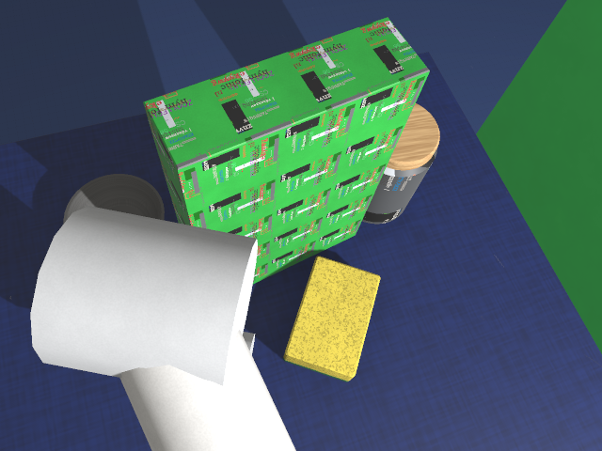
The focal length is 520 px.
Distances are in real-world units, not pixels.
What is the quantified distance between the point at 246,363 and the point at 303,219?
25.9 centimetres

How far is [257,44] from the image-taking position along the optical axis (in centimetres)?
176.5

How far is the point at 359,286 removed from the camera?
21.36 inches

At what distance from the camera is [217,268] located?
0.21 m

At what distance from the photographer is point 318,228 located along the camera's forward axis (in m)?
0.52

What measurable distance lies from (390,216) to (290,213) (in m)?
0.19

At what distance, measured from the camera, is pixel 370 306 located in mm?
534

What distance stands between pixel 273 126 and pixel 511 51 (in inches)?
71.32

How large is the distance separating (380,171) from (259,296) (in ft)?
0.65

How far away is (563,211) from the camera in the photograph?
34.96 inches

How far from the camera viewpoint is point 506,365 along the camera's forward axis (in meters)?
0.56

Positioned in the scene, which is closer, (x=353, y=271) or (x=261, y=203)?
(x=261, y=203)

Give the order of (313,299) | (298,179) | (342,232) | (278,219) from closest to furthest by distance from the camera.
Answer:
1. (298,179)
2. (278,219)
3. (313,299)
4. (342,232)

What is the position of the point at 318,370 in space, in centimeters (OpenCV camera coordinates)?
(1.8, 14.8, 52.6)

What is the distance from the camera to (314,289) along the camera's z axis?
0.54 metres

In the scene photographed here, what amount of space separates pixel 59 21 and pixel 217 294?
1.85m

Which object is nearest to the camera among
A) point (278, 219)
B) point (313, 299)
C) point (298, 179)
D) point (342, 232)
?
point (298, 179)

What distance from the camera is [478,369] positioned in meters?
0.55

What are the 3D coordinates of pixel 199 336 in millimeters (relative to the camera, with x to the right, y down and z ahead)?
(-40, 44, 202)

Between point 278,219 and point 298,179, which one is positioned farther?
point 278,219

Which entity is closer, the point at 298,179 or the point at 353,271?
the point at 298,179

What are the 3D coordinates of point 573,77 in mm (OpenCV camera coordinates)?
(417, -227, 791)

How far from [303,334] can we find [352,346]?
0.164ft
